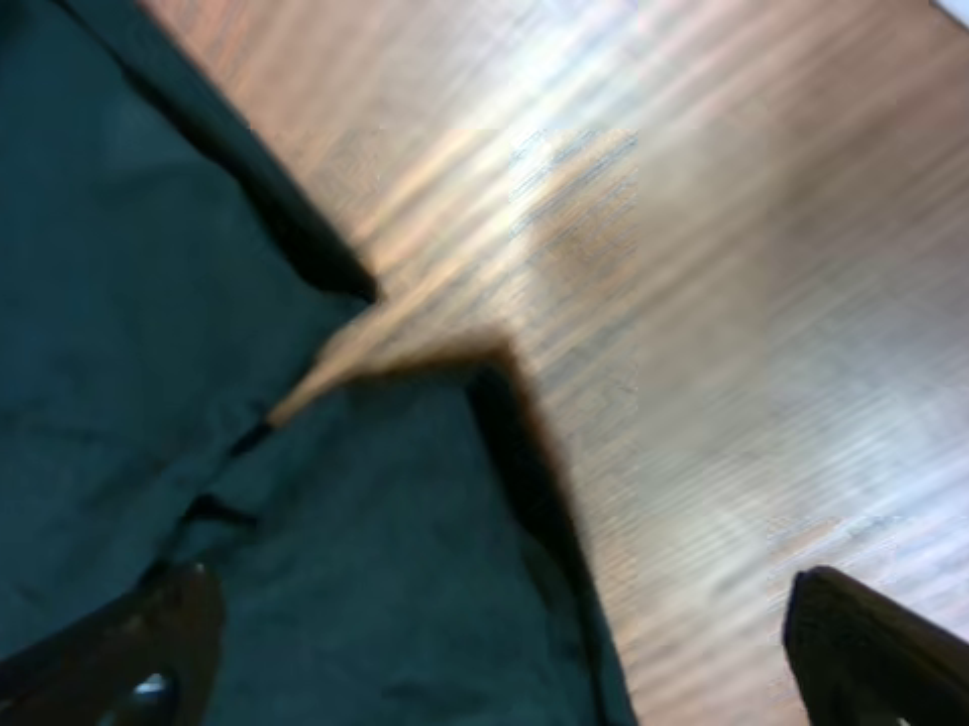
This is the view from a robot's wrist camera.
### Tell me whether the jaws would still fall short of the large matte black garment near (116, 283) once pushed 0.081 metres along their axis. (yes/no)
Yes

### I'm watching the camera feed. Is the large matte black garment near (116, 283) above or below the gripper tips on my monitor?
Above

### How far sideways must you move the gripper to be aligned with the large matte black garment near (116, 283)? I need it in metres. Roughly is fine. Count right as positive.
-0.14

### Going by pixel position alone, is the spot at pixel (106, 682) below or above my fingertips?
Below

